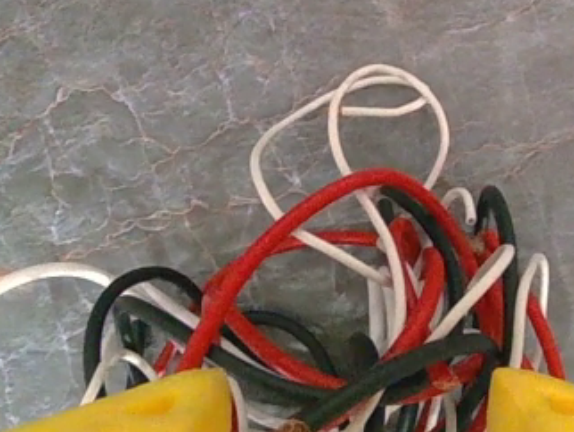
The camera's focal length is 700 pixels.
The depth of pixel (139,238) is 18.1 cm.
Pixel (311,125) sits 17.1 cm from the camera.
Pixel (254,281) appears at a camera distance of 17.7 cm.
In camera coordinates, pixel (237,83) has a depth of 17.2 cm.
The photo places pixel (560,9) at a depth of 15.7 cm.
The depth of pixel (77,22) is 17.7 cm.
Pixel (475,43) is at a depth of 16.1 cm.
